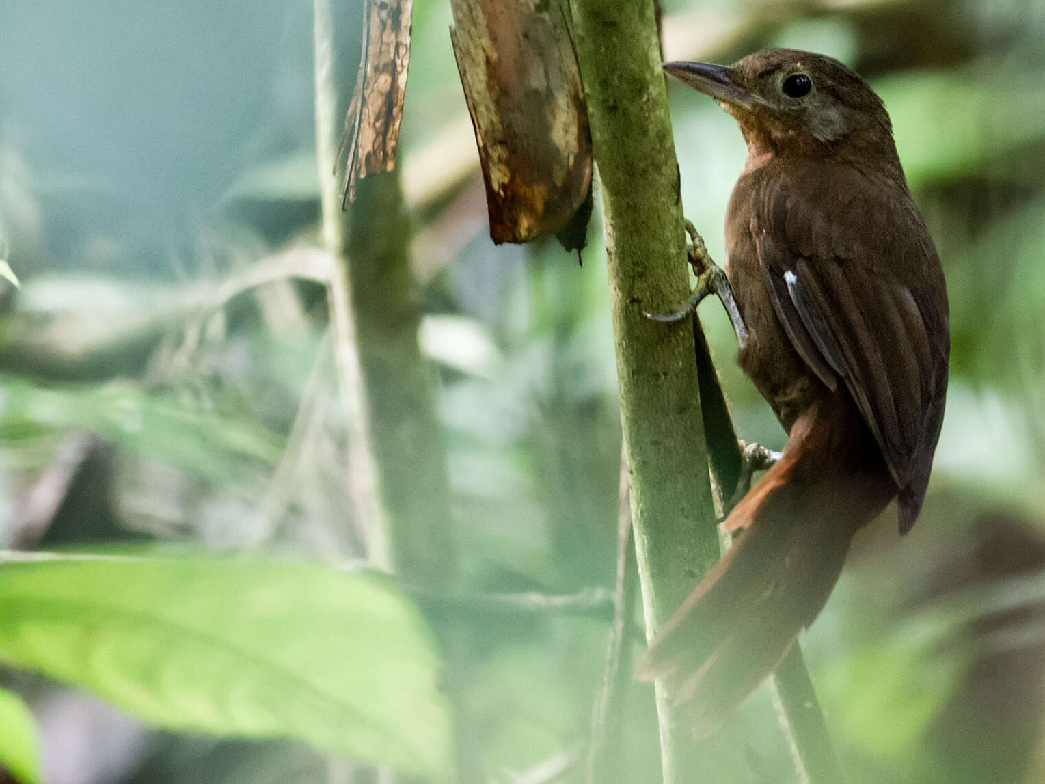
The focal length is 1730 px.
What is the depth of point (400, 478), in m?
0.527
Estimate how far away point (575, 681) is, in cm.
57.4
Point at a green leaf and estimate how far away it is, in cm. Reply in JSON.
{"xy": [226, 647], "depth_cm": 36.9}
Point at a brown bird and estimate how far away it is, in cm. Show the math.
Position in the image: (811, 361)
Endpoints: (716, 726), (845, 70)
Size in the image = √((845 - 716)² + (726 - 70)²) = 669 px
Real size ≈ 18.4 cm
Depth = focal length × real size / size in the image = 1730 × 18.4 / 669 = 47.6 cm
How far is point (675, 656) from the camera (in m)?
0.363
